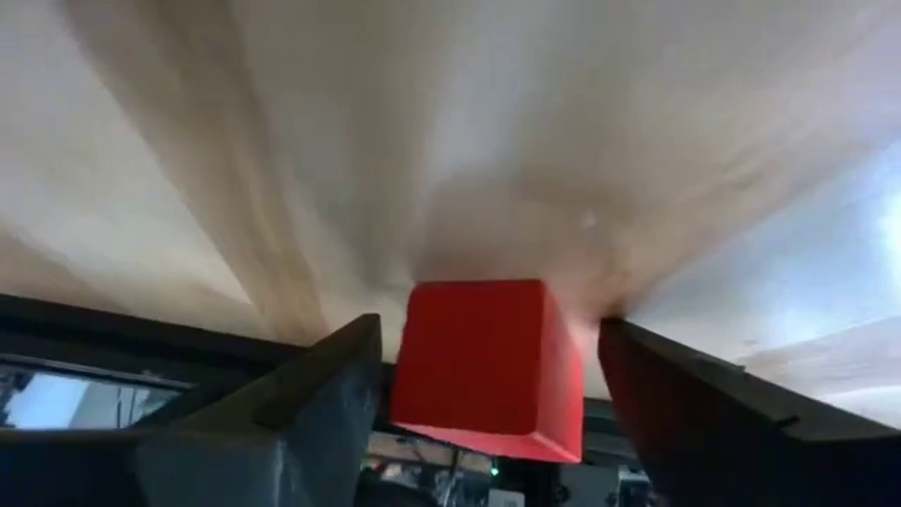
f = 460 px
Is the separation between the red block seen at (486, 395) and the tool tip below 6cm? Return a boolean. true
